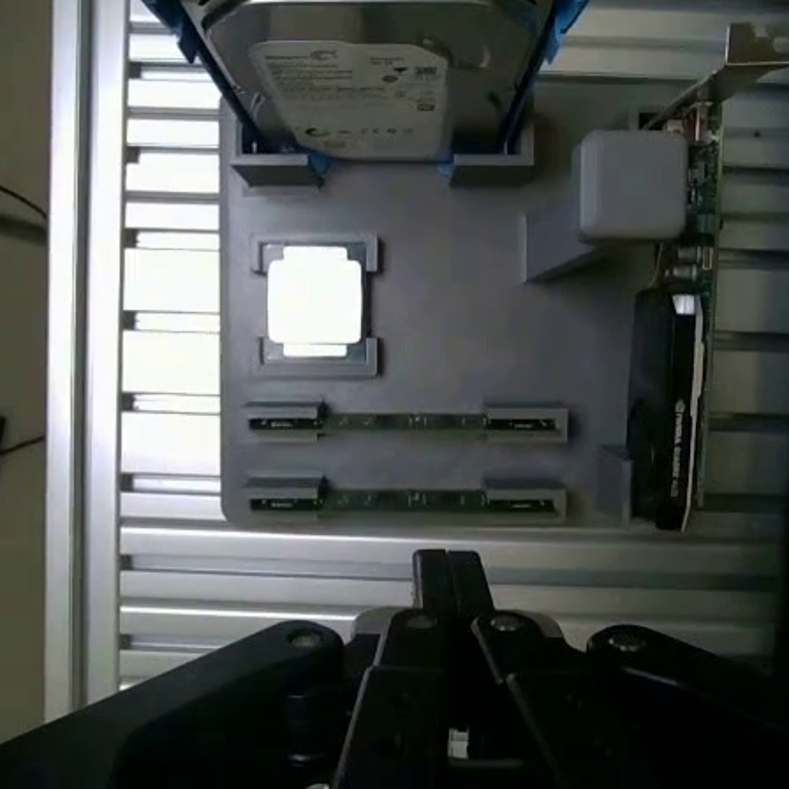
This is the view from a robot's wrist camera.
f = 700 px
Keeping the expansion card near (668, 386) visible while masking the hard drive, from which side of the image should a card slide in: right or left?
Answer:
Left
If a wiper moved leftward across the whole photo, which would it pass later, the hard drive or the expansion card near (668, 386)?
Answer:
The hard drive
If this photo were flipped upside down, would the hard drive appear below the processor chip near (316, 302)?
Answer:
Yes
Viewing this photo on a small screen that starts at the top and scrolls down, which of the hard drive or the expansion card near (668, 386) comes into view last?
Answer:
The expansion card
